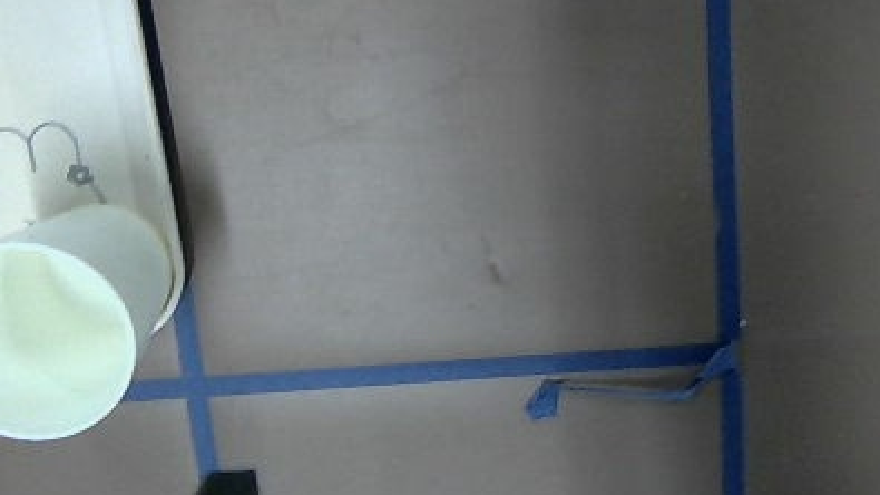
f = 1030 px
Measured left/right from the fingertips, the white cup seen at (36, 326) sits 21.0 cm left.
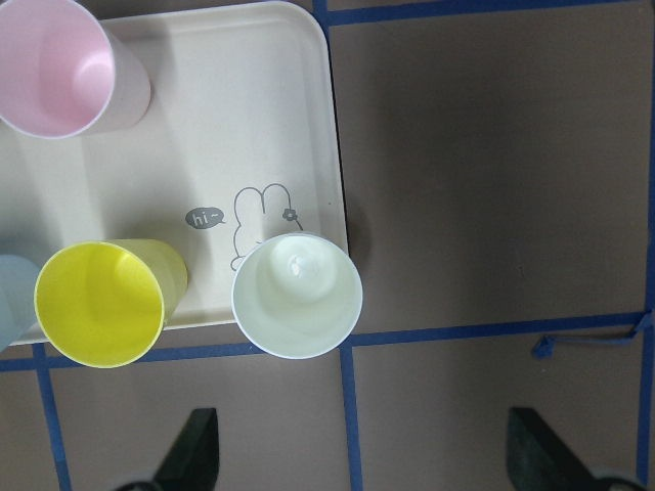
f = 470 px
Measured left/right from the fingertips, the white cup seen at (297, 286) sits 3.9 cm left.
